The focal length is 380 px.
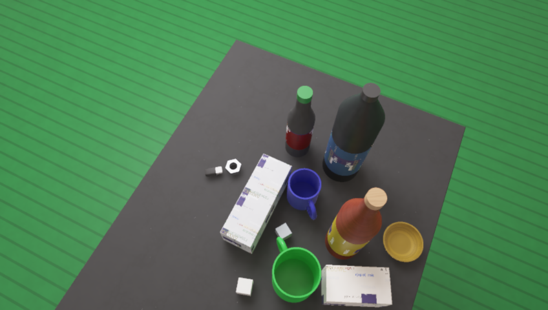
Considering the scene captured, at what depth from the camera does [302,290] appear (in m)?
0.793

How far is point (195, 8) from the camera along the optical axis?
2105mm

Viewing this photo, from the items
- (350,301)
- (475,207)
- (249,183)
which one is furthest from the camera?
(475,207)

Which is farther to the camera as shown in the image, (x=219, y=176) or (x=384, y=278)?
(x=219, y=176)

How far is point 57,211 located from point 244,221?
3.872 feet

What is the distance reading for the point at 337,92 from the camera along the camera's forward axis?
1.011 m

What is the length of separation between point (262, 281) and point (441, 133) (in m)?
0.572

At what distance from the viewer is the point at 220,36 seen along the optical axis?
2.021 m

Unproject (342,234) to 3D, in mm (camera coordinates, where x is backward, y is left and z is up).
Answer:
(-681, -123, -143)

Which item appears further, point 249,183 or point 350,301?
point 249,183

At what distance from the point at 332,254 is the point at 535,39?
1942 mm

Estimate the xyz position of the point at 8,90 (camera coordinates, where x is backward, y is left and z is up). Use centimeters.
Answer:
(-186.2, 129.5, 31.7)

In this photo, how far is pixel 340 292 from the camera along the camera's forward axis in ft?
2.372

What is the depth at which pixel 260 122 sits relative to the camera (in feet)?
3.182

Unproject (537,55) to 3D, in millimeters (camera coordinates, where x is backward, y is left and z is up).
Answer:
(-1989, -1376, 521)

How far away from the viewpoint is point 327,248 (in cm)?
82.9

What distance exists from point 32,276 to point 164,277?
1.010m

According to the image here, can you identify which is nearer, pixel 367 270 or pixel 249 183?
pixel 367 270

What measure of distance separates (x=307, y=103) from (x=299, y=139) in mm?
122

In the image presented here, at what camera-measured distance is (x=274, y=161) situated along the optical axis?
0.849 meters

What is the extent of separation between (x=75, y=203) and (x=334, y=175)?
48.78 inches

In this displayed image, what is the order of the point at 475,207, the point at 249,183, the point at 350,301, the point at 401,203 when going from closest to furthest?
the point at 350,301 → the point at 249,183 → the point at 401,203 → the point at 475,207

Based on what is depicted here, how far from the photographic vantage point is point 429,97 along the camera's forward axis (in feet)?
6.128
